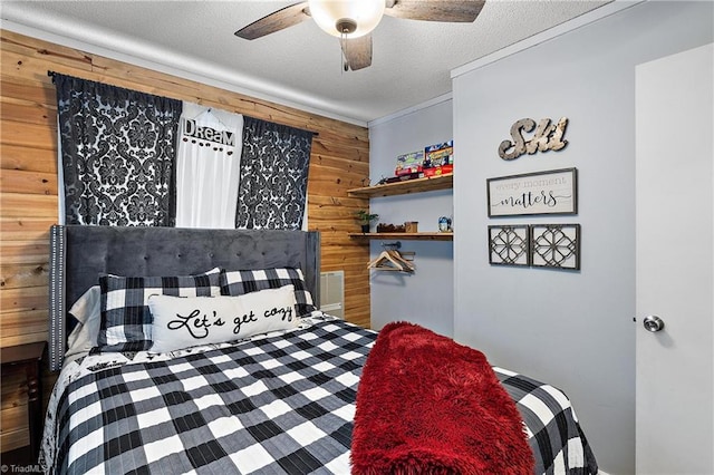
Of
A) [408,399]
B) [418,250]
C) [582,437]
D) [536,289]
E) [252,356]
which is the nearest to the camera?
[408,399]

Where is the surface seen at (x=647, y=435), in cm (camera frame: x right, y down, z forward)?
(132, 90, 153)

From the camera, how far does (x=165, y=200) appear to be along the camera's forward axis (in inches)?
92.9

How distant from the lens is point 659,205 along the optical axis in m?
1.47

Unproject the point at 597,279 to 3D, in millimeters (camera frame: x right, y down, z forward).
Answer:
(1314, 229, 1835)

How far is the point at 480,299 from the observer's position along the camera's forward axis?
2.37m

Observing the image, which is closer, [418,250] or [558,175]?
[558,175]

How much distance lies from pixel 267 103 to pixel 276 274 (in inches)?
60.1

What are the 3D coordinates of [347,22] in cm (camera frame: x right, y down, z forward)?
(-3, -79, 124)

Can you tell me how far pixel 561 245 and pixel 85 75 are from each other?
3.12 meters

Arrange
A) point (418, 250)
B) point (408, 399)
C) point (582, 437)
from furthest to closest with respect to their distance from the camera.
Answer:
point (418, 250)
point (582, 437)
point (408, 399)

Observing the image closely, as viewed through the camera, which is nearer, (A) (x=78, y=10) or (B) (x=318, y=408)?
(B) (x=318, y=408)

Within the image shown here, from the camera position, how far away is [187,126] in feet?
8.21

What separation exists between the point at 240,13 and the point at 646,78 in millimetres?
2042

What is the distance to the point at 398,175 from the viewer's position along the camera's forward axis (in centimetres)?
323

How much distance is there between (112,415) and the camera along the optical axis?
1.15 metres

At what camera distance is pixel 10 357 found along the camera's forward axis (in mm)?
1734

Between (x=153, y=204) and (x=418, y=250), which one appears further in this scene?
(x=418, y=250)

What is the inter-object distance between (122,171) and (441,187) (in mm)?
2425

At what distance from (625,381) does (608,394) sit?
118 millimetres

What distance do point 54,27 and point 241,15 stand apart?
1.14m

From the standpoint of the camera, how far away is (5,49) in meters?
1.91

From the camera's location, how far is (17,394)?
1.94 m
